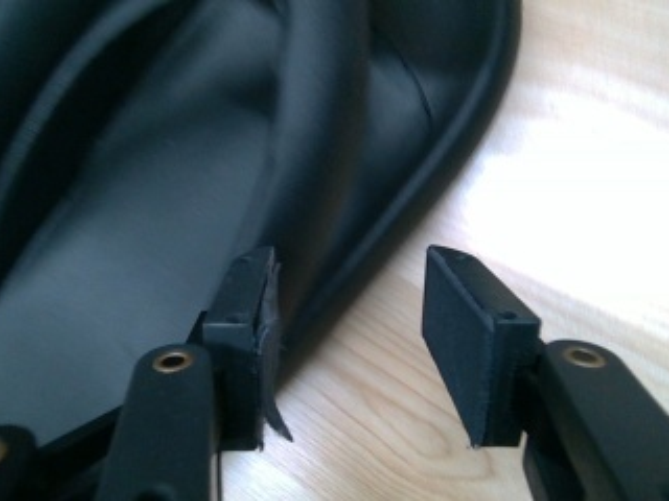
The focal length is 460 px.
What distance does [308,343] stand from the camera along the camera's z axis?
15.4cm

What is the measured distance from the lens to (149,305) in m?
0.168

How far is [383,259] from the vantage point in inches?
6.28

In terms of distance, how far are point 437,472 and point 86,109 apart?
0.597 ft

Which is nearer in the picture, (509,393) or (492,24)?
(509,393)

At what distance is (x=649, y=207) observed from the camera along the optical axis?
0.511ft

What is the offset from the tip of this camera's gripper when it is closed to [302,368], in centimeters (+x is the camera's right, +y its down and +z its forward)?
(-1.5, 3.4, 4.3)

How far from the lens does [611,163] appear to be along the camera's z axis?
160 mm

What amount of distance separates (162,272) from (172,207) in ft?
0.083

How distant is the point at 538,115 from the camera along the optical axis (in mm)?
166

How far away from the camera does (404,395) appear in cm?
15.1

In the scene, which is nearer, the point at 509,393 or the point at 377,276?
the point at 509,393

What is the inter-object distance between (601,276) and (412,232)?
6.3cm

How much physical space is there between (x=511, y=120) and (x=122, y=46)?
14.8 centimetres

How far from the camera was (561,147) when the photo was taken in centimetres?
16.3

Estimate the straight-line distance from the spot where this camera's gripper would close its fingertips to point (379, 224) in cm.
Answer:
4.8

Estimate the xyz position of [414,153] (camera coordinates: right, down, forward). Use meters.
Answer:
(0.028, -0.034, 0.162)

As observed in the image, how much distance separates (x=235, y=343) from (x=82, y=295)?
0.130 m

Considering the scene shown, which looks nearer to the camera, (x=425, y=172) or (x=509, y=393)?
(x=509, y=393)

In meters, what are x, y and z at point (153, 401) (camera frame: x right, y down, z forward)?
(-0.024, 0.020, 0.060)

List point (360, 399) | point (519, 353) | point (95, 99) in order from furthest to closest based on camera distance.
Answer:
point (95, 99) → point (360, 399) → point (519, 353)

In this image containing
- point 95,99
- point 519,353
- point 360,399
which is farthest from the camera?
point 95,99

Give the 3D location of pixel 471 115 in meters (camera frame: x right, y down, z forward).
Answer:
(0.048, -0.047, 0.161)

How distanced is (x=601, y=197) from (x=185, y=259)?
149mm

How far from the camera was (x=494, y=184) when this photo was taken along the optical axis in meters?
0.163

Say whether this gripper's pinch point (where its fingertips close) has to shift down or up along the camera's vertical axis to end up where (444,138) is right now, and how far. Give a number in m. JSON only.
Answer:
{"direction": "up", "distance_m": 0.046}

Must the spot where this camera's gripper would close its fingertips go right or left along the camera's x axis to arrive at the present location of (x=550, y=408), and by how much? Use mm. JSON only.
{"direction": "right", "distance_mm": 27}
